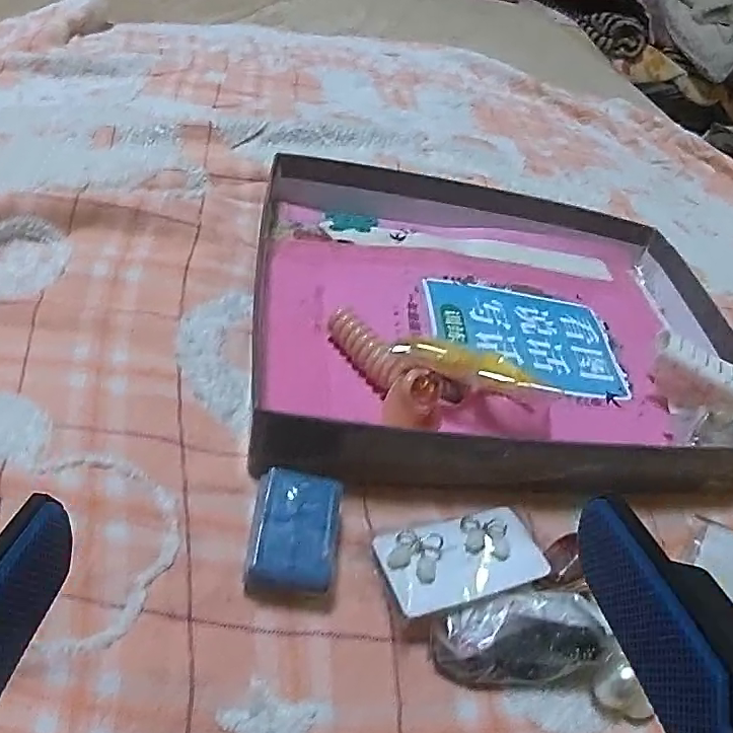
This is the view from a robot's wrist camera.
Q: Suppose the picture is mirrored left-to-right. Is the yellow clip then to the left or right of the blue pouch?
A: Left.
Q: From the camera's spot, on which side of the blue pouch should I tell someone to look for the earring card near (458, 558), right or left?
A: Right.
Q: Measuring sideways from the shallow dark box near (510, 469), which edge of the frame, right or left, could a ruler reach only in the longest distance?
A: Left.
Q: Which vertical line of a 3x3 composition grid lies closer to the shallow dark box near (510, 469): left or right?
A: Right.
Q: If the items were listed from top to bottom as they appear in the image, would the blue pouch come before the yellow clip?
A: No.
